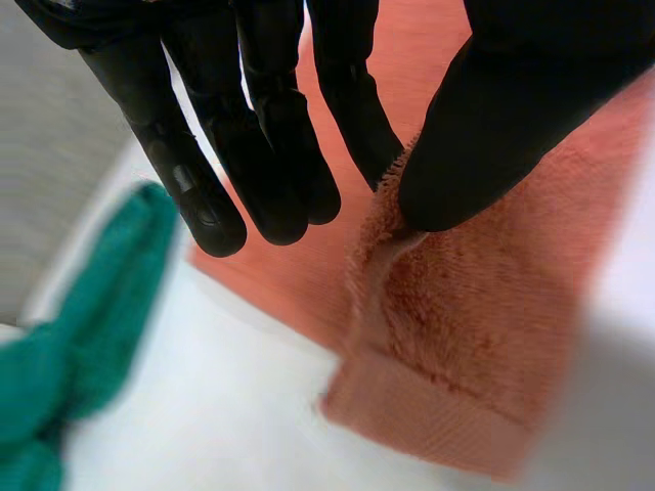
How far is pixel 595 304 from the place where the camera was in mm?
160

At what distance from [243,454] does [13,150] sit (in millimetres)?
559

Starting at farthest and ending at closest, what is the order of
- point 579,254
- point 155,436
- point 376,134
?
1. point 155,436
2. point 579,254
3. point 376,134

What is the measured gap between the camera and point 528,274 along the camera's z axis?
0.176 metres

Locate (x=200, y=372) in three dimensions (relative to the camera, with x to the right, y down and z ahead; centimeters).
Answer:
(-9.0, 8.7, 28.0)

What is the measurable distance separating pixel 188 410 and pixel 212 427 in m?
0.029

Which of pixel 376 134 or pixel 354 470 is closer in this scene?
pixel 376 134

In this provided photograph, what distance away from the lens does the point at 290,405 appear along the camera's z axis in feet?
0.727

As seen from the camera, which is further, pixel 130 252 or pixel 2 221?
pixel 2 221

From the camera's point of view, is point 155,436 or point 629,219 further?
point 155,436

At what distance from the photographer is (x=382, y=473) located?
0.178 m

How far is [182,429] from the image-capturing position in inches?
10.54

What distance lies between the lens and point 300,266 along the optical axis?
261 mm

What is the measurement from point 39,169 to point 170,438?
19.41 inches

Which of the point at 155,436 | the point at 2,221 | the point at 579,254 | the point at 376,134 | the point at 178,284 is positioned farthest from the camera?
the point at 2,221

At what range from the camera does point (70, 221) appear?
61.5 cm

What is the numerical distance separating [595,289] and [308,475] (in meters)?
0.157

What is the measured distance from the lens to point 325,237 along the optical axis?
258 millimetres

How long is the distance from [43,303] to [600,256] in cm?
67.6

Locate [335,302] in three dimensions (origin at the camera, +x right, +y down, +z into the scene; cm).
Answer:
(0.4, 3.1, 23.3)

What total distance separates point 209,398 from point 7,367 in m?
0.220

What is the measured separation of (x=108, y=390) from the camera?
328 millimetres

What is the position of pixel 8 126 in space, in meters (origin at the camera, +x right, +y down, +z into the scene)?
(-0.429, -0.165, 0.535)
